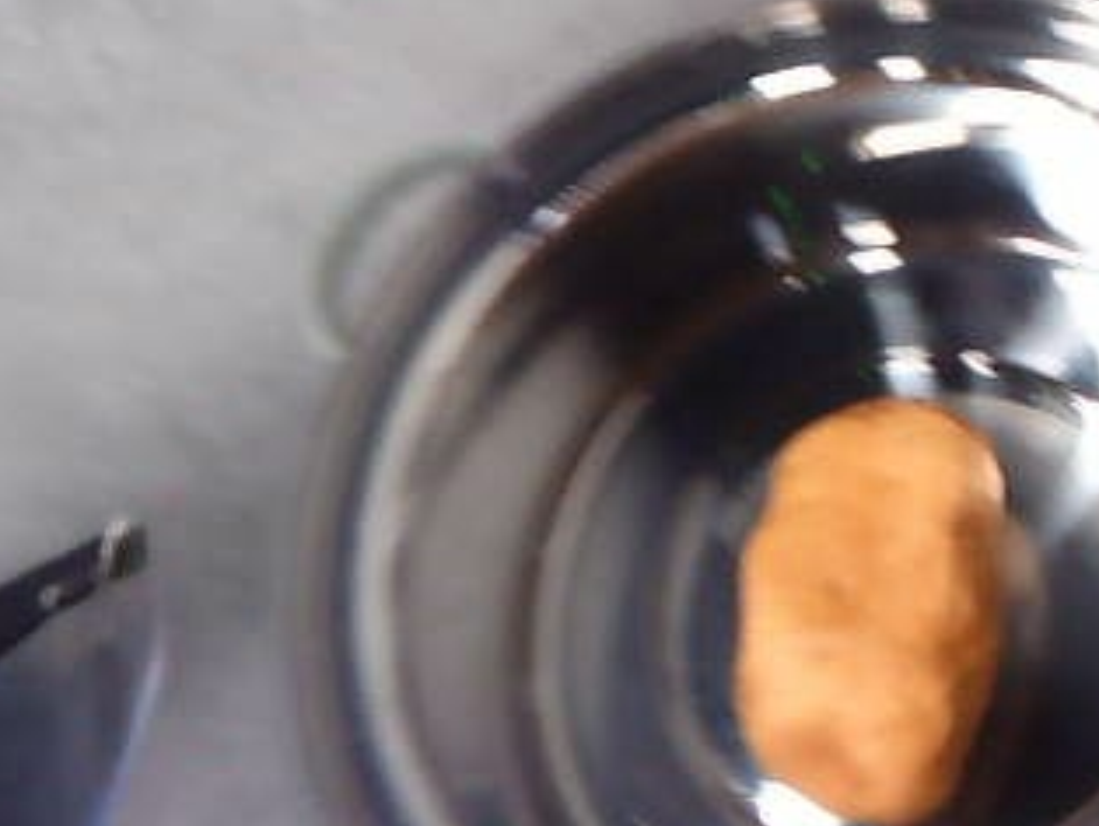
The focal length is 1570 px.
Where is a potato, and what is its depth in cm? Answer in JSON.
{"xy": [873, 610], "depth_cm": 32.5}
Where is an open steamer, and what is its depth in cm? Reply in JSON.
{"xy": [586, 306], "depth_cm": 38.7}
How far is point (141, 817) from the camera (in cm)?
46.3
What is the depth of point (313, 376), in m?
0.521
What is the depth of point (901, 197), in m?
0.388
